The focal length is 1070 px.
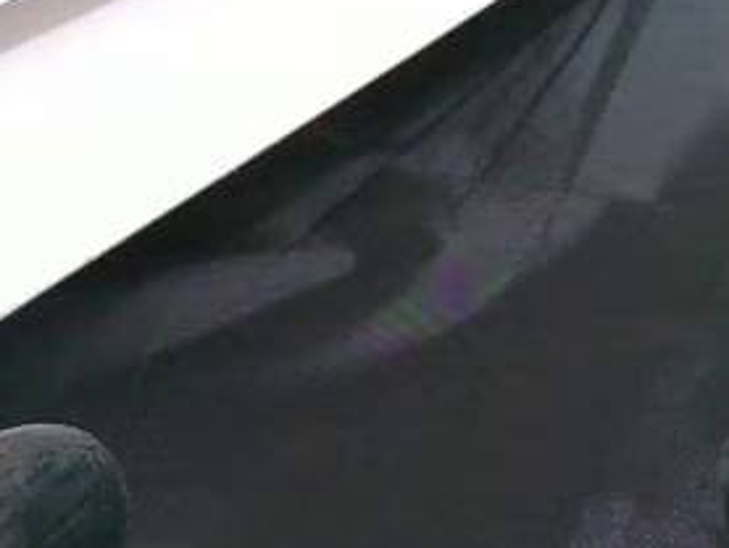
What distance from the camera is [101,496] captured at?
99 millimetres

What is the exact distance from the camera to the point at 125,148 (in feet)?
0.67

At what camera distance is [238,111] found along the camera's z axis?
0.23 meters

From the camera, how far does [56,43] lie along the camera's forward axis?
0.634 feet

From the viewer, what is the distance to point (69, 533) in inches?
3.45

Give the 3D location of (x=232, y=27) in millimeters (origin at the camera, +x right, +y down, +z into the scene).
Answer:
(-28, -52, 229)

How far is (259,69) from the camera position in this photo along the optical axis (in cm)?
23.4

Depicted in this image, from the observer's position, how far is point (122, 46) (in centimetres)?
20.5

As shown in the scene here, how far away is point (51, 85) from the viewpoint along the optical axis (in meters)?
0.19

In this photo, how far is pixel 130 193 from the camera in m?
0.20
